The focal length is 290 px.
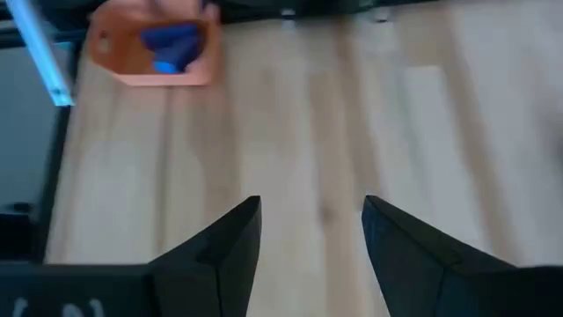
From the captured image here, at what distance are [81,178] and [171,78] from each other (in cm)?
18.7

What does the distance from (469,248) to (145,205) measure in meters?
0.378

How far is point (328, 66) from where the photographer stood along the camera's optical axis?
414 mm

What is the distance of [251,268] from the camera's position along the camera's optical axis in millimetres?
89

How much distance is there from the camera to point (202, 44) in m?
0.421

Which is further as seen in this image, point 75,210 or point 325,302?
point 75,210

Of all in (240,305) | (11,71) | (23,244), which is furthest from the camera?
(11,71)

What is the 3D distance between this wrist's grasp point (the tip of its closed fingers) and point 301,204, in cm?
24.1

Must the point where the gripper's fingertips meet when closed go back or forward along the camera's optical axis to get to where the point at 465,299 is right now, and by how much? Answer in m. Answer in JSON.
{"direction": "back", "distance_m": 0.057}

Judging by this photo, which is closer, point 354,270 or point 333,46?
point 354,270

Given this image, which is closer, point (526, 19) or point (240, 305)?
point (240, 305)

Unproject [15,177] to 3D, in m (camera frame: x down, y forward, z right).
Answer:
(0.025, 0.402, -0.382)

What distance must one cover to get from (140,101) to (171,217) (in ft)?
0.627

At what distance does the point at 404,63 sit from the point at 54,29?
53.0cm

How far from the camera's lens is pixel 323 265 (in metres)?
0.320

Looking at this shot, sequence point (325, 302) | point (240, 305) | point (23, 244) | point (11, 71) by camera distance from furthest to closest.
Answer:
1. point (11, 71)
2. point (23, 244)
3. point (325, 302)
4. point (240, 305)

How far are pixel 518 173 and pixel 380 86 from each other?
196 millimetres

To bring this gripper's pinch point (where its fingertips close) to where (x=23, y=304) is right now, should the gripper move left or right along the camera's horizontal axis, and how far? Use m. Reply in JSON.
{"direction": "left", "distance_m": 0.043}

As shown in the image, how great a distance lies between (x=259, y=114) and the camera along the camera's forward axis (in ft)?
1.308

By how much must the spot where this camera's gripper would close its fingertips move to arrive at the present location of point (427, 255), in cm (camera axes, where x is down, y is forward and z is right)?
(0.3, -4.6, 2.2)

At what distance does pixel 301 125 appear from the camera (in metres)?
0.386

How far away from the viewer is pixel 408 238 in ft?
0.233

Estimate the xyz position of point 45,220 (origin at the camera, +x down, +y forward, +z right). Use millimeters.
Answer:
(81, 375, -317)

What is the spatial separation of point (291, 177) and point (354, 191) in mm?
80

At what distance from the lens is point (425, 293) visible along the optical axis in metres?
0.065

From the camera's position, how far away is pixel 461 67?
1.286 ft

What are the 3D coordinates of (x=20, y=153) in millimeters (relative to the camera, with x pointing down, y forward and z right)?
(-9, 416, -388)
